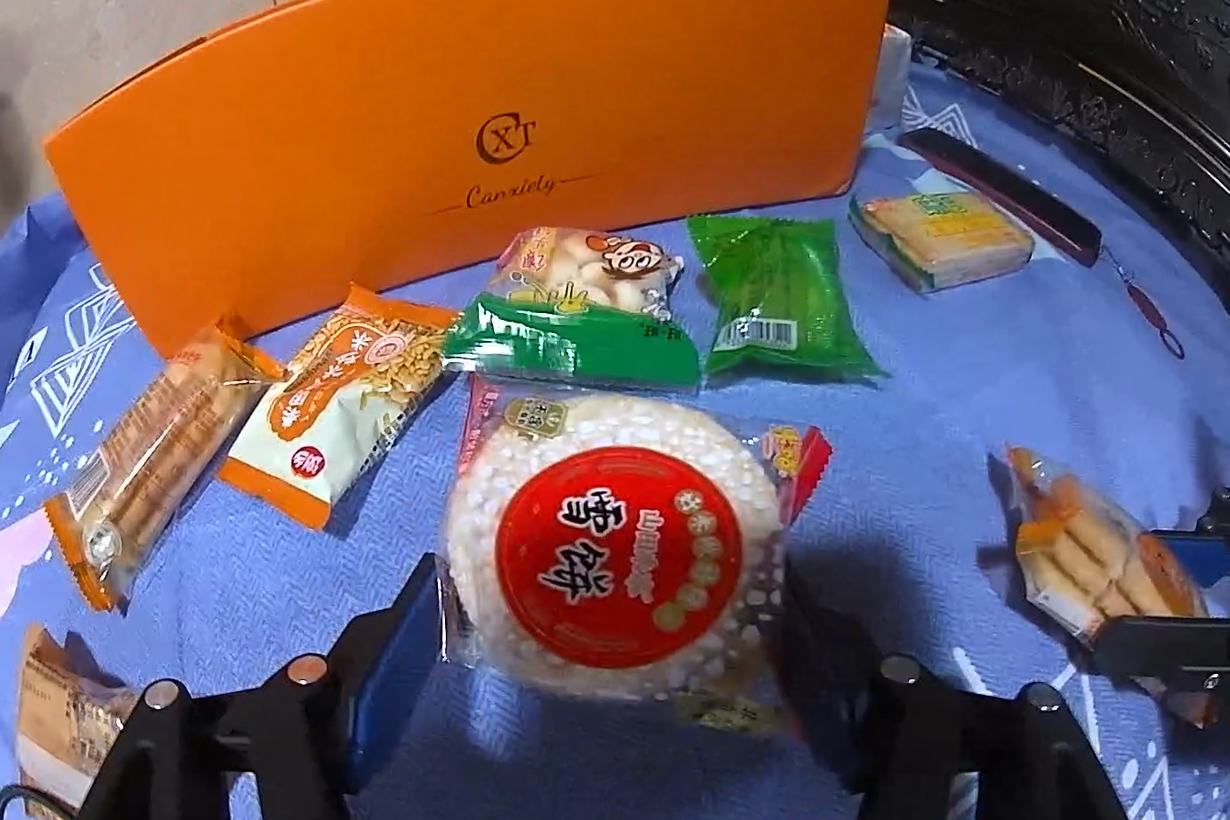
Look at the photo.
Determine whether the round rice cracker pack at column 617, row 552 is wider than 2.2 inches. Yes.
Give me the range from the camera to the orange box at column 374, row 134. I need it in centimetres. 14.3 centimetres.
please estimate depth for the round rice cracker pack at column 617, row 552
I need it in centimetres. 10.6 centimetres.
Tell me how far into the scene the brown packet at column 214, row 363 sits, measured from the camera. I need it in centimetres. 14.1 centimetres.
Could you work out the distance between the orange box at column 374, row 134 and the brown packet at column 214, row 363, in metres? 0.090 metres.
